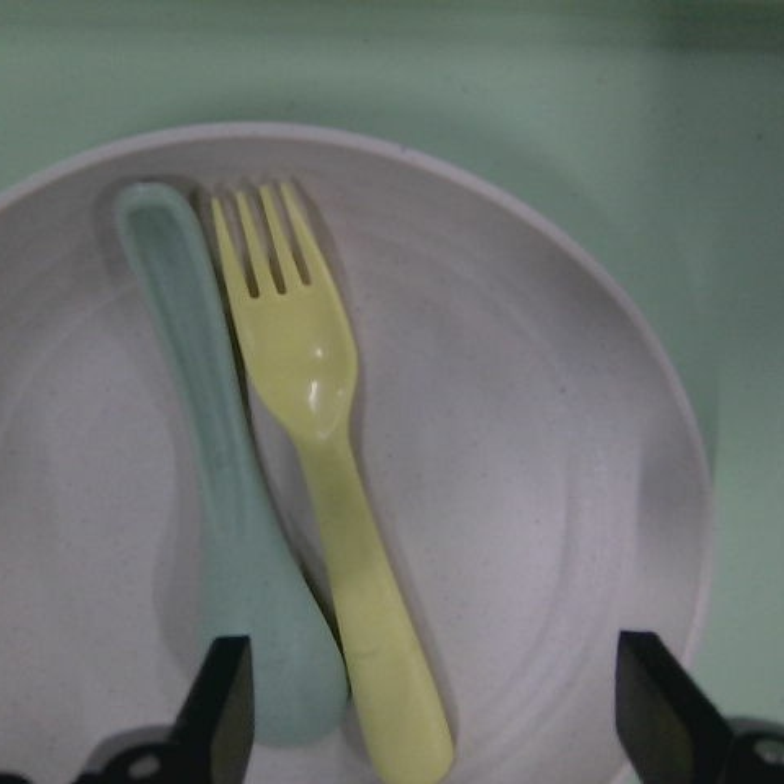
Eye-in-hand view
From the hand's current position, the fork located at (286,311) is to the left.
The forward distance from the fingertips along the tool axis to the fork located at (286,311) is 15mm.
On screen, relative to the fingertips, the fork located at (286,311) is higher.
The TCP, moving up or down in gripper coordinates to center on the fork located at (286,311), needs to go 76mm up.
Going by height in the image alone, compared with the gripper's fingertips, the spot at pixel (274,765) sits lower.
